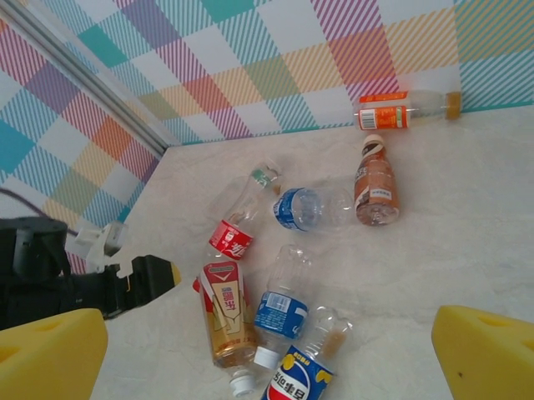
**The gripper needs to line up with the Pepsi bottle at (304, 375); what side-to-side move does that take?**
Right 1.7 in.

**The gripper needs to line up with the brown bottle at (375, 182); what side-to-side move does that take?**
Right 6.0 in.

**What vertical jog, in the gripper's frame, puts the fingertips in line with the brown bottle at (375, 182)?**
Down 4.1 in.

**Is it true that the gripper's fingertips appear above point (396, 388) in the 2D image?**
Yes.

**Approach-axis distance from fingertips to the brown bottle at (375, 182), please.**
13.8 in.

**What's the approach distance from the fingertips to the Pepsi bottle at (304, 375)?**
6.7 in.

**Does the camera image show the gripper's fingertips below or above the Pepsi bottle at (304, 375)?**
Above.

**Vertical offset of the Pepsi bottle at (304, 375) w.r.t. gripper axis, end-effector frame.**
Down 10.2 in.

